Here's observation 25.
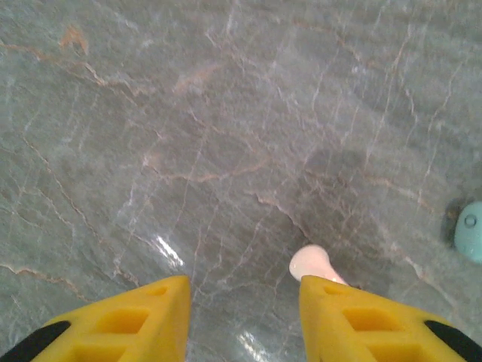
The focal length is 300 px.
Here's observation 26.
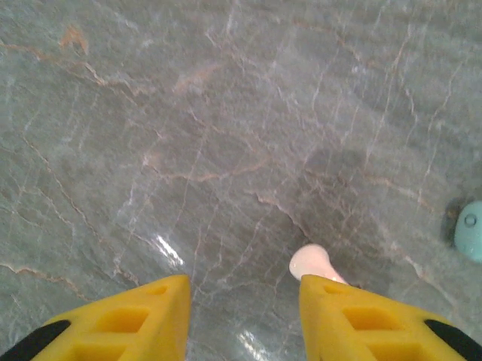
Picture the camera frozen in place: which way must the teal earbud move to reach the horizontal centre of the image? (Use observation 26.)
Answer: left
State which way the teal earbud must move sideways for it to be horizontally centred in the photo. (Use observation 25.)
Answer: left
